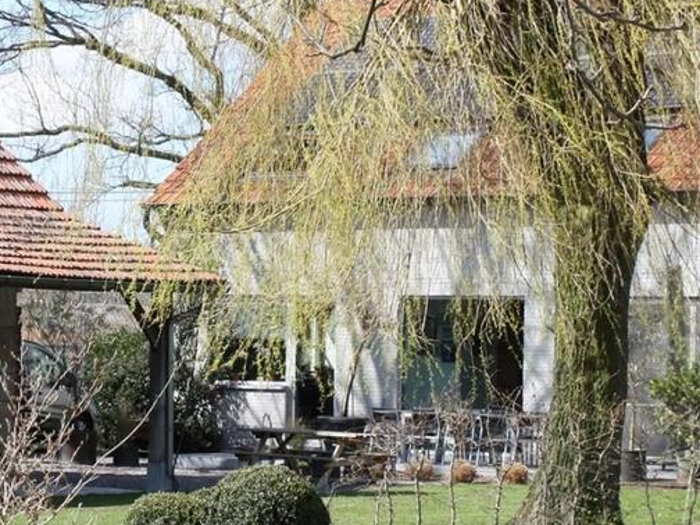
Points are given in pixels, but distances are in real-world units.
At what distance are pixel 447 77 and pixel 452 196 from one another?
0.97 meters

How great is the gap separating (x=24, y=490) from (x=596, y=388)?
6621 mm

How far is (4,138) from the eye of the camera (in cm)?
3741

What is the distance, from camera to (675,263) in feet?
57.7

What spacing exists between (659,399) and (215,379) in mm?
6650

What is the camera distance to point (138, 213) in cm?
1852

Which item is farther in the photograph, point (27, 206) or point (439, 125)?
point (27, 206)

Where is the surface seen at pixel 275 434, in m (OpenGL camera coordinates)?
(-0.97, -2.23, -27.23)

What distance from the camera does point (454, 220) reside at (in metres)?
15.9

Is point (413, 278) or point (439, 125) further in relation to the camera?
point (413, 278)

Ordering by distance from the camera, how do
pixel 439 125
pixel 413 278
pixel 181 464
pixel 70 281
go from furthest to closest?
pixel 181 464
pixel 70 281
pixel 413 278
pixel 439 125

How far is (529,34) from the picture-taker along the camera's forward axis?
50.6 feet

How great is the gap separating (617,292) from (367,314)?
233cm

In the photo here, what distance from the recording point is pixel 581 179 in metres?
15.6

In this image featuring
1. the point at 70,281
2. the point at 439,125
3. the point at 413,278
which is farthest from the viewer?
the point at 70,281

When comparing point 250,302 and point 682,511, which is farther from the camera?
point 682,511

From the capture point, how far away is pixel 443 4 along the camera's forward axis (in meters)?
15.3

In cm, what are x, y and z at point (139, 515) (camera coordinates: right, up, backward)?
(-144, -174, -1424)

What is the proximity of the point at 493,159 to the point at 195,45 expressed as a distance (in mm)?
2485

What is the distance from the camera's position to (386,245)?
15984 millimetres

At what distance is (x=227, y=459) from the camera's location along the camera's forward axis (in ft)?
94.3

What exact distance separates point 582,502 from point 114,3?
5434 millimetres

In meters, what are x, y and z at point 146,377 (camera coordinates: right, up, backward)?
(-2.96, -1.67, -30.24)
